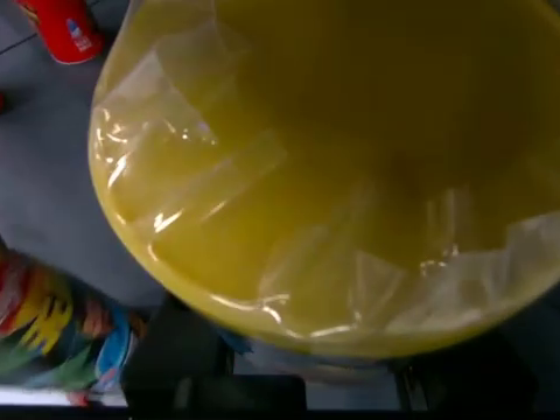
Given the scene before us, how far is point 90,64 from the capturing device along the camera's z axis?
44.5 centimetres

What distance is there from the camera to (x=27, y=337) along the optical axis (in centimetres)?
15.7

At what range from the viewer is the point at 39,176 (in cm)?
36.9

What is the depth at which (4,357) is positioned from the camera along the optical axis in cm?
15.1

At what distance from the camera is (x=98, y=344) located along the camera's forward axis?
21.2 cm

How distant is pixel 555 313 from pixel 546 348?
2.8 centimetres

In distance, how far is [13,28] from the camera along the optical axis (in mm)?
495

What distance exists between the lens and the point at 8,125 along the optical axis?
15.90 inches

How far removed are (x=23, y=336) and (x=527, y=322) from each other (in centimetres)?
31.4

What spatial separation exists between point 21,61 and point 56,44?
0.078 meters

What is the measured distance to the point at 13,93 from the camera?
1.398ft

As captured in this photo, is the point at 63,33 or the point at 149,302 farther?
the point at 63,33

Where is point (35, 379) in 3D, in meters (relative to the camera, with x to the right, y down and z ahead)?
(-0.115, 0.080, 0.179)

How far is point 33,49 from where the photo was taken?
461 mm

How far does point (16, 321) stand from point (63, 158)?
274 millimetres

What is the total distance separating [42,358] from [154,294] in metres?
0.134

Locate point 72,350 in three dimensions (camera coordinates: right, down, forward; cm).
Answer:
(-10.4, 7.0, 19.0)

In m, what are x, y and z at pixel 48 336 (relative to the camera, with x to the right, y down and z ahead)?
(-0.104, 0.057, 0.170)

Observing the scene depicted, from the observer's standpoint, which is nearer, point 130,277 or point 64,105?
point 130,277

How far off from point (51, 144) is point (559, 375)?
476mm
